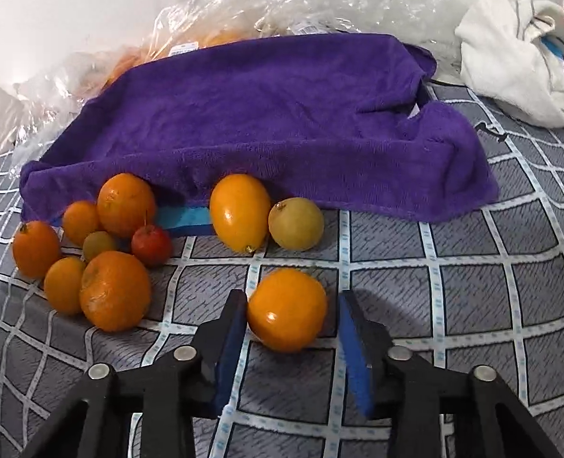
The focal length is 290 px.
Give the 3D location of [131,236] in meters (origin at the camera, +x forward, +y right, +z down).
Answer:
(0.156, -0.088, 0.004)

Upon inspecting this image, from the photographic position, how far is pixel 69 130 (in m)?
0.229

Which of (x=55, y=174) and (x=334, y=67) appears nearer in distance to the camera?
(x=55, y=174)

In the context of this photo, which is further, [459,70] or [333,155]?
[459,70]

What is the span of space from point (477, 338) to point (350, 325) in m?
0.065

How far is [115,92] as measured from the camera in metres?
0.281

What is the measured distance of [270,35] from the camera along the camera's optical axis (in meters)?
0.292

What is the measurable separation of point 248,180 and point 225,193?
0.044 feet

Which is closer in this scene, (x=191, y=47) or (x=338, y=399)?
(x=338, y=399)

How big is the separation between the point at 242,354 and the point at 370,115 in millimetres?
178

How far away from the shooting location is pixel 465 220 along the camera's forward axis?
137 mm

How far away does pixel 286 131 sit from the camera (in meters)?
0.199

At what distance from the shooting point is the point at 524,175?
13.8 cm

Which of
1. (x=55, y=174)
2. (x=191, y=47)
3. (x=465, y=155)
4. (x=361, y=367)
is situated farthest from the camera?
(x=191, y=47)

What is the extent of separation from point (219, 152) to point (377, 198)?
86 mm

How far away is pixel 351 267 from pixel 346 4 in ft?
1.138

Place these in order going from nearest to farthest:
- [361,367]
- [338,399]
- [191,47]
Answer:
[361,367], [338,399], [191,47]

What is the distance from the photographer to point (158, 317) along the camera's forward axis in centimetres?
13.4

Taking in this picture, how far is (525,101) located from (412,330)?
0.218 metres

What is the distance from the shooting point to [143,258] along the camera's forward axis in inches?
5.69

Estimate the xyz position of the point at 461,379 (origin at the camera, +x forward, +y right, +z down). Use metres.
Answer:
(0.062, 0.049, 0.042)

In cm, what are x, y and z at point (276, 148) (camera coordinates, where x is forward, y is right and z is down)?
(14.2, -0.3, -4.0)

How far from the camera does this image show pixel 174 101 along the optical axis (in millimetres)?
271
